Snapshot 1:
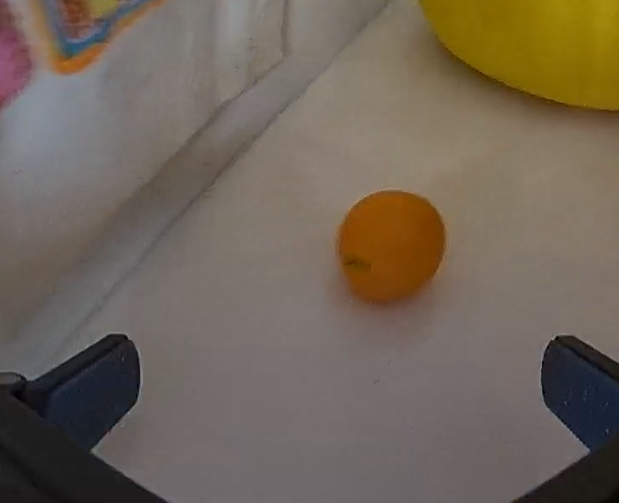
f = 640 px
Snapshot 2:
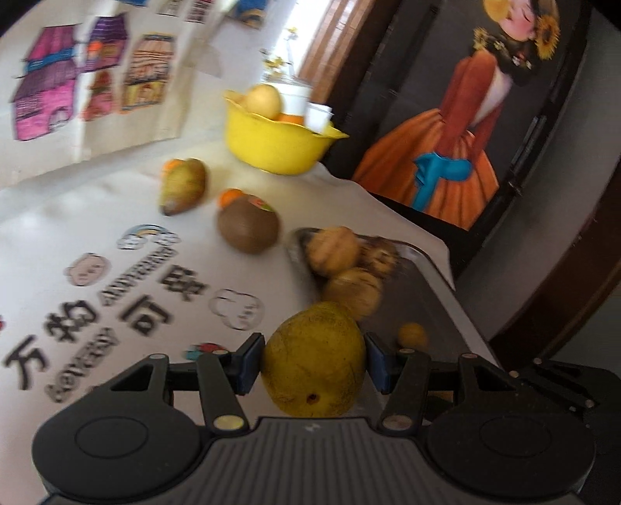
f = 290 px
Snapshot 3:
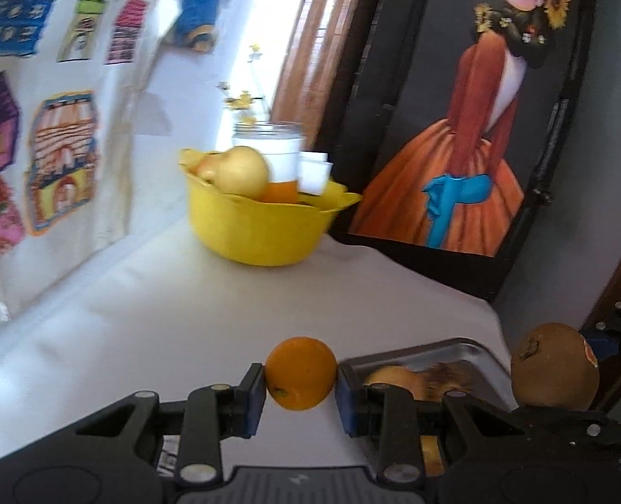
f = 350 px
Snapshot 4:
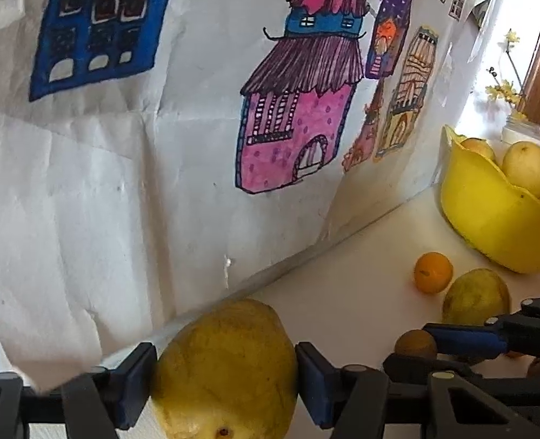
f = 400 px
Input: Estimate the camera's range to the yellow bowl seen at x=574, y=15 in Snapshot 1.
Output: Looks like 9.0 inches.
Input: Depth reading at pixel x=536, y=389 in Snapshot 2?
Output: It's roughly 5.2 inches from the lens.
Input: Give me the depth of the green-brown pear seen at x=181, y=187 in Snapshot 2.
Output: Close to 10.2 inches.
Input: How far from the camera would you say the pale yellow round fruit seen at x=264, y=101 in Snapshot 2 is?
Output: The depth is 13.4 inches.
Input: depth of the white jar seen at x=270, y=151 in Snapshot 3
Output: The camera is 13.7 inches from the white jar seen at x=270, y=151 in Snapshot 3.
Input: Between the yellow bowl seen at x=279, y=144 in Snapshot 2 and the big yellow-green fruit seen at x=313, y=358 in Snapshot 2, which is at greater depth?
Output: The yellow bowl is the more distant one.
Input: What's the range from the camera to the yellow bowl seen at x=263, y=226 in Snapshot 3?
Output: Depth: 13.6 inches.
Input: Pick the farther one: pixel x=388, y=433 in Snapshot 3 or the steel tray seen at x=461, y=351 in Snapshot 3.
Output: The steel tray seen at x=461, y=351 in Snapshot 3 is deeper.
